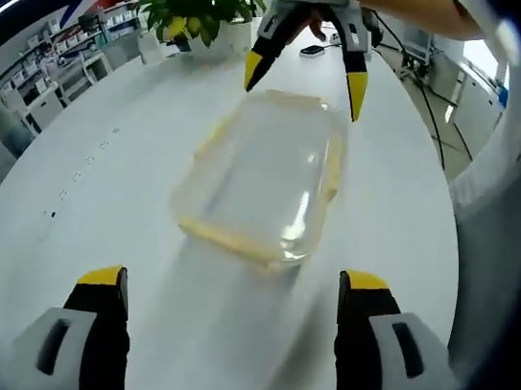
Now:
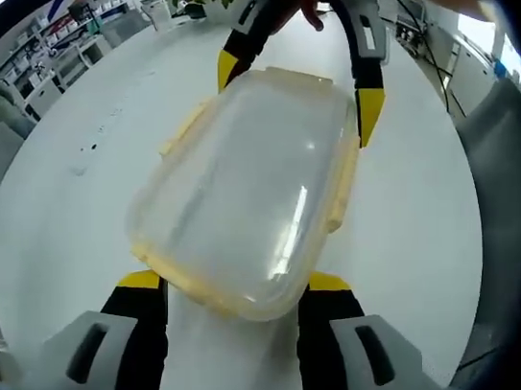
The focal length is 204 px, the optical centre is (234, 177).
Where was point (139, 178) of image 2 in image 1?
[82, 269]
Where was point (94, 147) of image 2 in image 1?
[56, 213]
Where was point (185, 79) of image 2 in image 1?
[140, 148]
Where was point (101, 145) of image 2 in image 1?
[60, 214]
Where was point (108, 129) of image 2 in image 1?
[68, 197]
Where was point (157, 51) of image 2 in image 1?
[134, 94]
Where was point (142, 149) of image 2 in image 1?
[87, 237]
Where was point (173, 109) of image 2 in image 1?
[118, 193]
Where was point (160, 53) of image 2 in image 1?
[135, 98]
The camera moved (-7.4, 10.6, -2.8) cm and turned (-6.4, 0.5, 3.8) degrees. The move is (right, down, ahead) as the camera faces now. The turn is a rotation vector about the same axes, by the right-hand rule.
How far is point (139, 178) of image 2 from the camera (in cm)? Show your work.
In image 1: (82, 269)
Lens distortion: too large to triangulate
Depth ~ 22.0 cm
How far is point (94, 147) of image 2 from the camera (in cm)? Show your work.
In image 1: (56, 213)
Lens distortion: too large to triangulate
Depth ~ 27.7 cm
